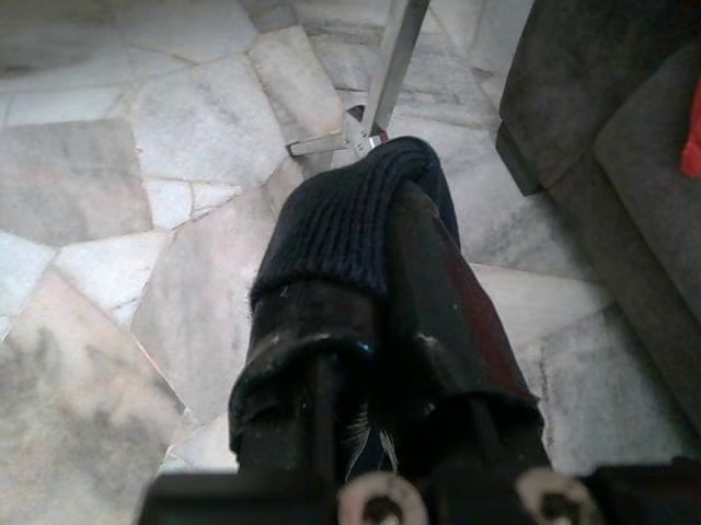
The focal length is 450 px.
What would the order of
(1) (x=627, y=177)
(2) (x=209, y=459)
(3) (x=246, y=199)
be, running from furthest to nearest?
1. (3) (x=246, y=199)
2. (2) (x=209, y=459)
3. (1) (x=627, y=177)

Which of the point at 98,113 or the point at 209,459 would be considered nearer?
the point at 209,459

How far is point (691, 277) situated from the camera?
1.516 feet

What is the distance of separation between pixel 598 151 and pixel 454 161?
0.937 feet

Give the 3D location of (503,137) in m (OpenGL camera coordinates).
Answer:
(0.271, 0.208, -0.782)

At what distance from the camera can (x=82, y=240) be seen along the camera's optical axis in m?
0.737

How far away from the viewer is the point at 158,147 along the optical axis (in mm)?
799

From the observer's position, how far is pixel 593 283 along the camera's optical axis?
74.0 cm

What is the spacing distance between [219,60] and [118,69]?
192 millimetres

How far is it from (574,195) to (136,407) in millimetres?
710

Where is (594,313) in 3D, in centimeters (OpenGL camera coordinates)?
(40.0, -9.5, -72.4)

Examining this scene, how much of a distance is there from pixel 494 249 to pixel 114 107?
2.411 feet

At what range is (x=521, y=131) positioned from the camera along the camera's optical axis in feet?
2.346

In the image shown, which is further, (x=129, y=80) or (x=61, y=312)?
(x=129, y=80)

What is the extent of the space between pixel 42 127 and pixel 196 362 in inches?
21.02

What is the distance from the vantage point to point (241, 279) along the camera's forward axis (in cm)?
71.6

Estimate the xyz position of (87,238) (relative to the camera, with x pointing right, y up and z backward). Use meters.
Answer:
(-0.436, 0.027, -0.737)

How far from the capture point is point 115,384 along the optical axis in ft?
2.148

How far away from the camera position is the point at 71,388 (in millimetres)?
652

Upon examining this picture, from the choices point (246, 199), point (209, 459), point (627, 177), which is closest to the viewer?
point (627, 177)

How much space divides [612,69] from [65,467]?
86.3cm

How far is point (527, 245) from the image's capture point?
0.755 meters

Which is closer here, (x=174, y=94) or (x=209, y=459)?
(x=209, y=459)
